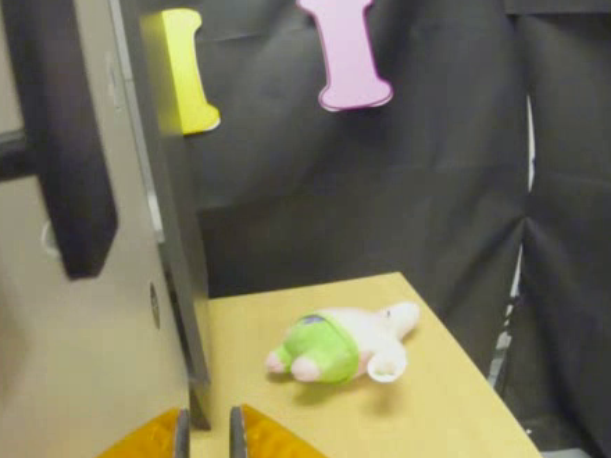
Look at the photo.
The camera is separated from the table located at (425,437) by 21 inches.
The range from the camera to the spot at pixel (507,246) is 47 inches.
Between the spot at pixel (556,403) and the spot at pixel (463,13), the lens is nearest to the spot at pixel (463,13).
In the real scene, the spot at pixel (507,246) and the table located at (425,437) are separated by 32 inches, point to point.
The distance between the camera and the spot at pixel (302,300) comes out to 35 inches.
